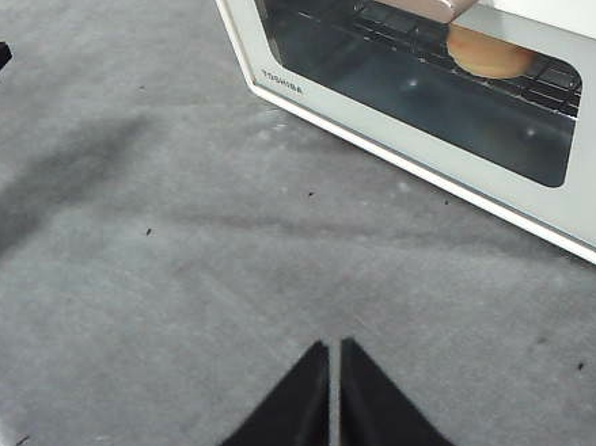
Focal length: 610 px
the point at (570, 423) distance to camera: 0.323m
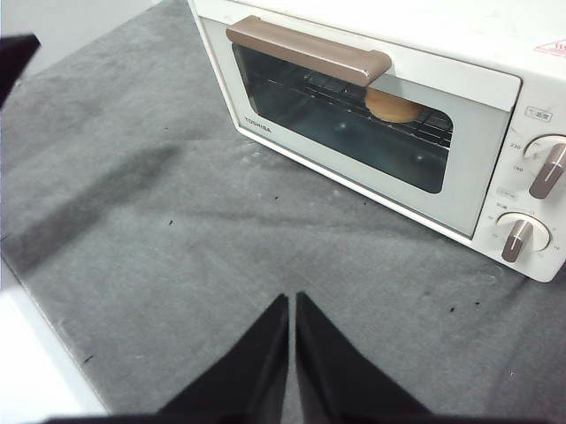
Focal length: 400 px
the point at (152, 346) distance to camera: 0.374m
